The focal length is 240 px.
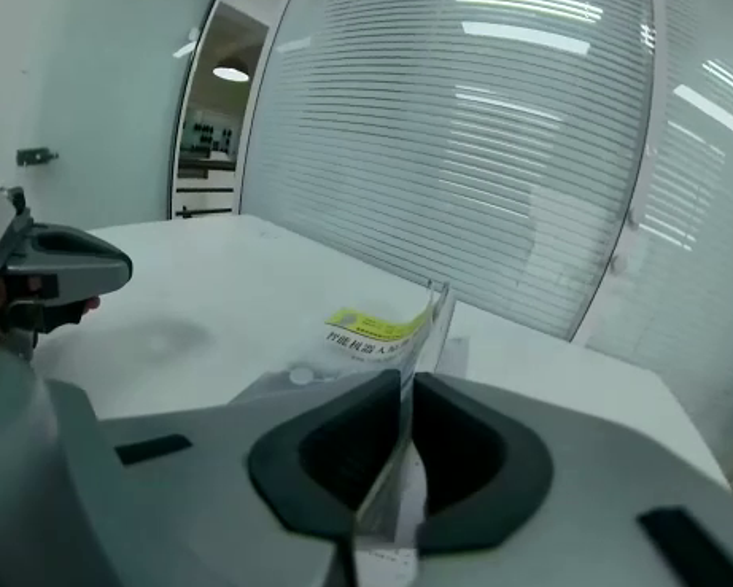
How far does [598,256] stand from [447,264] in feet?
1.032

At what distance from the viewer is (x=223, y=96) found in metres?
3.190

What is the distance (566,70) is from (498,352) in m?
0.556

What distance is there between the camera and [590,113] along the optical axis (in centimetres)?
24.8

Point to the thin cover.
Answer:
[377, 330]

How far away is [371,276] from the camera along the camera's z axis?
0.508 m

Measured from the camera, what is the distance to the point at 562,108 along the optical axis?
275mm

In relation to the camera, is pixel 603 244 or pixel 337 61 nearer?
pixel 603 244

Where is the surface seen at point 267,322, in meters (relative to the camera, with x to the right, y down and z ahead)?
(-0.130, 0.039, 0.315)

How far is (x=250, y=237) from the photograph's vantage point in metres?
0.561

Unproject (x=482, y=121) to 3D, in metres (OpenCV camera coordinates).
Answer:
(0.225, -0.340, 0.365)

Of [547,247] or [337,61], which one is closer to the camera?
[547,247]

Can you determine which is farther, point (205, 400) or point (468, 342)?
point (468, 342)

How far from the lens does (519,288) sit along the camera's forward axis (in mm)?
434

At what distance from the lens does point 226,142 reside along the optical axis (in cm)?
378.8

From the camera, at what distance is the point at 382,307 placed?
1.325 feet

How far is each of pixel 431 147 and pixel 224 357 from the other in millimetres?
512

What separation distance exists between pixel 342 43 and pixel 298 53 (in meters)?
0.174
